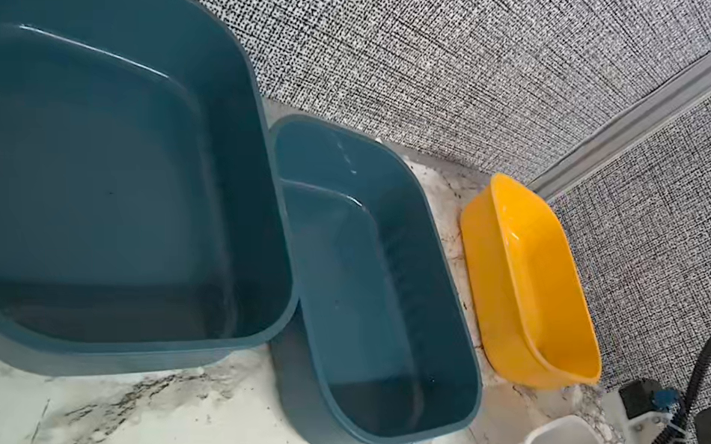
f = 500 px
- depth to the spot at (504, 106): 0.646 m.
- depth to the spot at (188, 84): 0.407 m.
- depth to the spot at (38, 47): 0.359 m.
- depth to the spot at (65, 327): 0.284 m.
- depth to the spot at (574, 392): 0.595 m.
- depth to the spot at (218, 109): 0.399 m.
